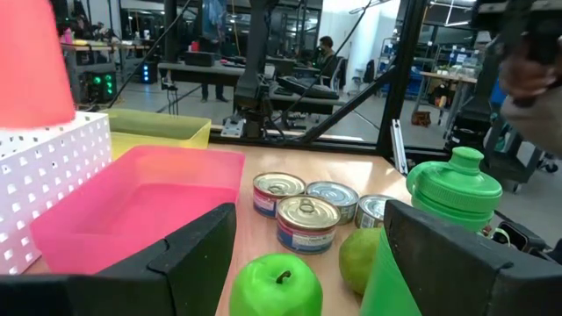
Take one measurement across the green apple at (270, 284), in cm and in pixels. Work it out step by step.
Actual size: about 7.0 cm
Edges: (234, 284), (320, 284)
Apparent size = 320 - 234 = 86 px
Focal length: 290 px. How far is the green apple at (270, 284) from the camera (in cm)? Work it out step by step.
Depth = focal length * actual size / apparent size = 290 * 7.0 / 86 = 23.6 cm
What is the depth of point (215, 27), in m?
1.195
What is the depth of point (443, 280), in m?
0.072
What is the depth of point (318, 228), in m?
0.348
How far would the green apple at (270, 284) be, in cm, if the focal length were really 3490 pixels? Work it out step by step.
Depth = focal length * actual size / apparent size = 3490 * 7.0 / 86 = 284.1 cm
